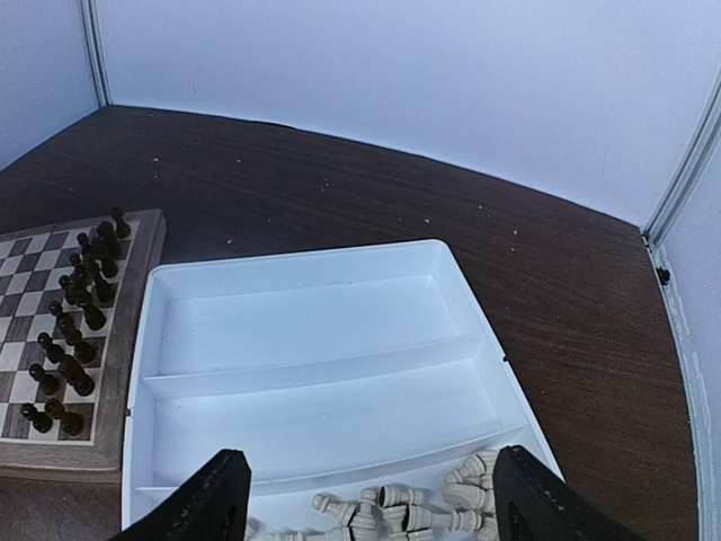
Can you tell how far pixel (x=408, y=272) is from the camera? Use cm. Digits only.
36.6

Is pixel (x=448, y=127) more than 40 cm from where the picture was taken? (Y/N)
Y

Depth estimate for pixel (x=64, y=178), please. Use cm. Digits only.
46.9

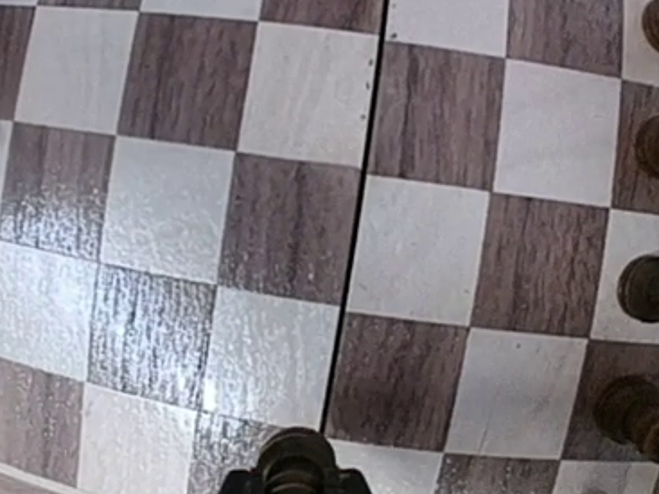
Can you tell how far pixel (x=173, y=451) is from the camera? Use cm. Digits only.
14.0

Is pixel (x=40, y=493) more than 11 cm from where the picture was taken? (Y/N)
Y

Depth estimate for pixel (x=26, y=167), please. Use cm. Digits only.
13.7

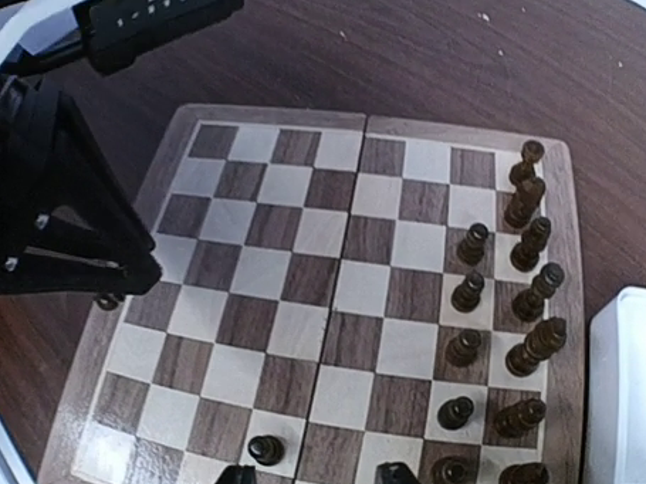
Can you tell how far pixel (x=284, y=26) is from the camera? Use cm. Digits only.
42.2

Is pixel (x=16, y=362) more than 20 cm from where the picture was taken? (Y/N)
Y

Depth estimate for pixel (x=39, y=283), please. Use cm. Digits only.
15.4

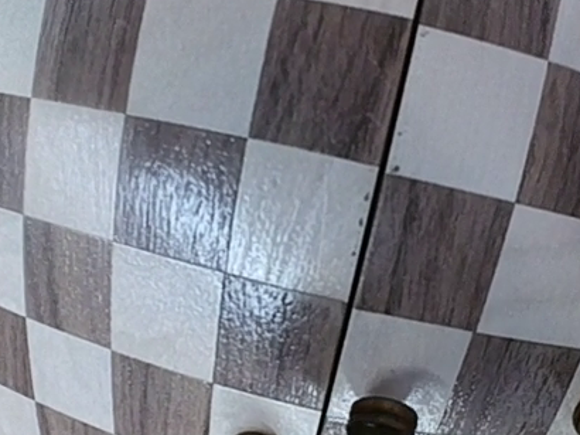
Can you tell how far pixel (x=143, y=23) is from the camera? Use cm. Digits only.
9.8

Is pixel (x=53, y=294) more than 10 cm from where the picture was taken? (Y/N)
Y

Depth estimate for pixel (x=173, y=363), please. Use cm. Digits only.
11.7

